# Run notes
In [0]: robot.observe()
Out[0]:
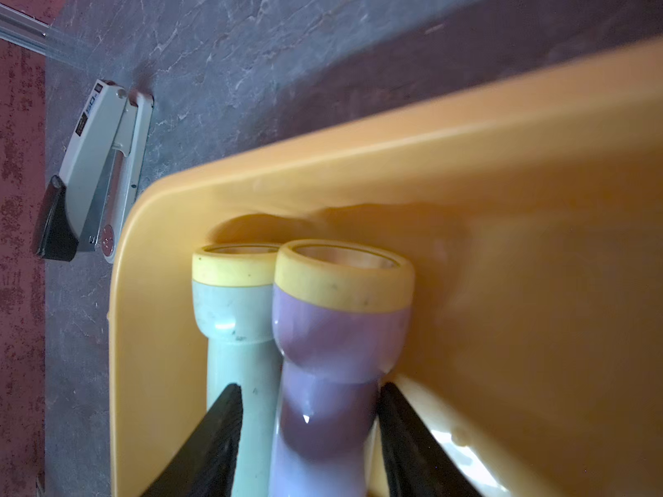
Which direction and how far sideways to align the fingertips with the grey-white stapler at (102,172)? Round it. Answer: left 17 cm
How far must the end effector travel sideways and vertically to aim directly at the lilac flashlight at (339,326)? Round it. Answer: right 1 cm, then up 4 cm
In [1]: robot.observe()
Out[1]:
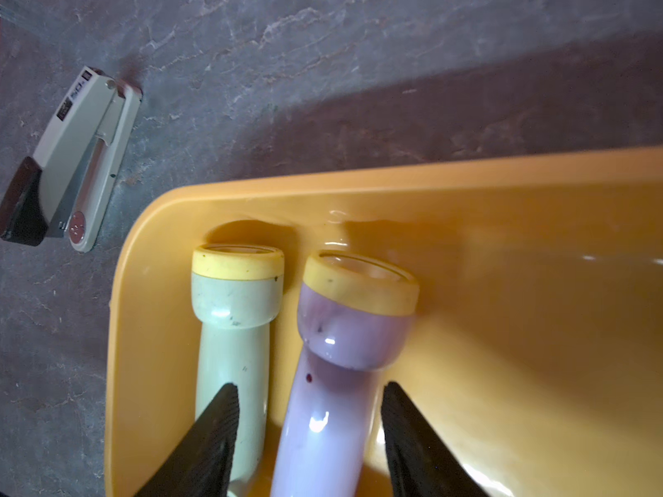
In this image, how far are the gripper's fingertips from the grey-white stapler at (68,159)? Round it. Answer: about 25 cm
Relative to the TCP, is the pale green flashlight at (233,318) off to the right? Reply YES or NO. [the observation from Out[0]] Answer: NO
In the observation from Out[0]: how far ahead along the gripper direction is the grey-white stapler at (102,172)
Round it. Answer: about 17 cm
